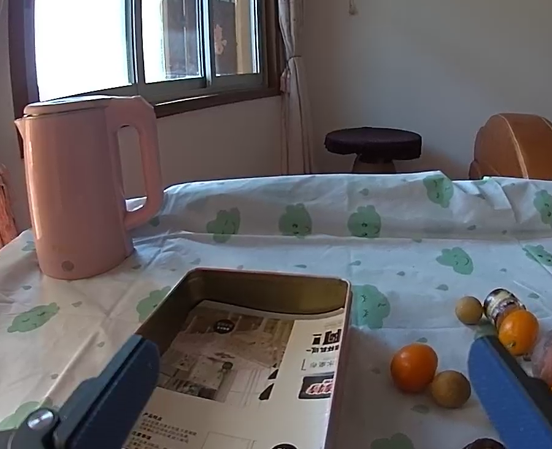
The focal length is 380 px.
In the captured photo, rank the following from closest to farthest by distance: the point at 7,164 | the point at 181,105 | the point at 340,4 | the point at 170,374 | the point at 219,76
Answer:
the point at 170,374 → the point at 7,164 → the point at 181,105 → the point at 219,76 → the point at 340,4

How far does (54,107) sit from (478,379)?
45.2cm

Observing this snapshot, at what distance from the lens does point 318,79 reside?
2581 millimetres

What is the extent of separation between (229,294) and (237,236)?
5.82 inches

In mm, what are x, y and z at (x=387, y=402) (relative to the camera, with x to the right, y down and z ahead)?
(76, 125, 234)

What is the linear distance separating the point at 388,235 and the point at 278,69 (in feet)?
7.089

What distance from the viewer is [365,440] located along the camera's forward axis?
206 mm

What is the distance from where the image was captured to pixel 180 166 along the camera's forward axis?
1.663 meters

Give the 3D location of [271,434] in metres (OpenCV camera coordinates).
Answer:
(-0.006, 0.137, 0.218)

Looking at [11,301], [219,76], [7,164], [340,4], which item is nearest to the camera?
[11,301]

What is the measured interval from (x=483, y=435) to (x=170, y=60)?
185.8 centimetres

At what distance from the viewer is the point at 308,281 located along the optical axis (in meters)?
0.320

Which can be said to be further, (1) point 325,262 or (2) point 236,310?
(1) point 325,262

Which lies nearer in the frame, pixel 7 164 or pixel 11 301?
pixel 11 301

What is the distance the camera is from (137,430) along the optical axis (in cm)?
22.0

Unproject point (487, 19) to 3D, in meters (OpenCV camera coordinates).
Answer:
(1.373, -1.387, 1.934)

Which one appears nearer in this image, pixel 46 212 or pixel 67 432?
pixel 67 432

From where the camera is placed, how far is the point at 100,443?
0.231ft

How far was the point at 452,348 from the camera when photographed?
27.5cm

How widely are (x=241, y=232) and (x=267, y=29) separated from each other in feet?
7.095

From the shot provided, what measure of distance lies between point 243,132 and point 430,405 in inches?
79.35

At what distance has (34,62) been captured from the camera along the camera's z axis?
3.083 feet

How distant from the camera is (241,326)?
329 millimetres
